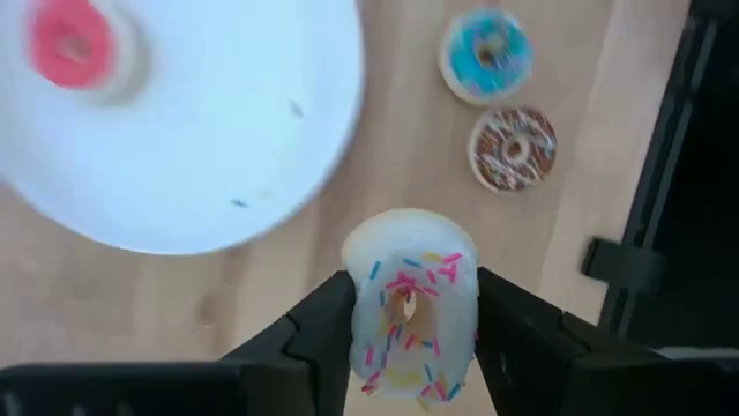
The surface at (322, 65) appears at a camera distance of 0.20 m.
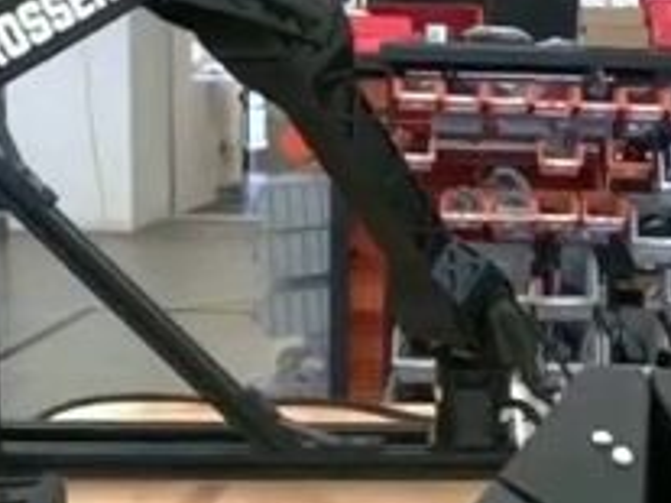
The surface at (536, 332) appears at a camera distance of 0.78 m.
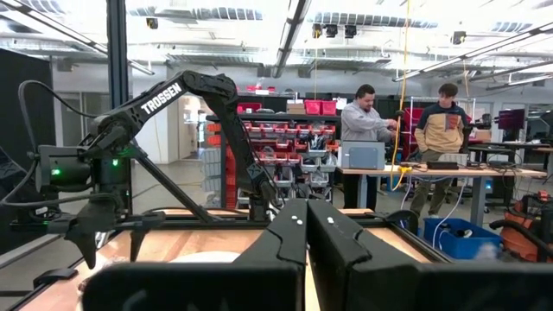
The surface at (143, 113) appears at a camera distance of 0.54 m.
